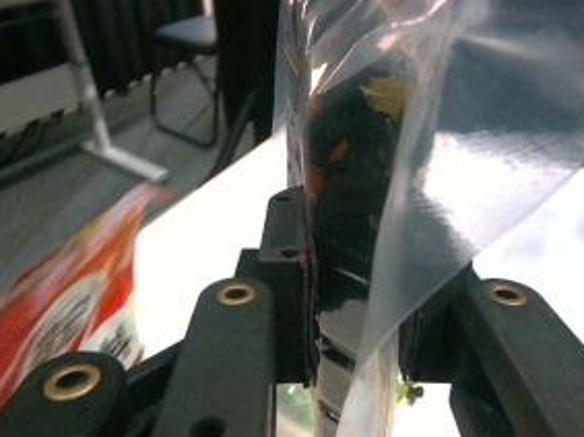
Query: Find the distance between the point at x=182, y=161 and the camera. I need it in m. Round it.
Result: 1.9 m
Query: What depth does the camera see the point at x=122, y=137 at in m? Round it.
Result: 2.1 m
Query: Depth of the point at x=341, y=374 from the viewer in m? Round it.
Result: 0.1 m
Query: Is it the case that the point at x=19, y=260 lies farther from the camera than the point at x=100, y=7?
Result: no
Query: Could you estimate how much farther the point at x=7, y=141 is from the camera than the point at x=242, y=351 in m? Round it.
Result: 1.9 m
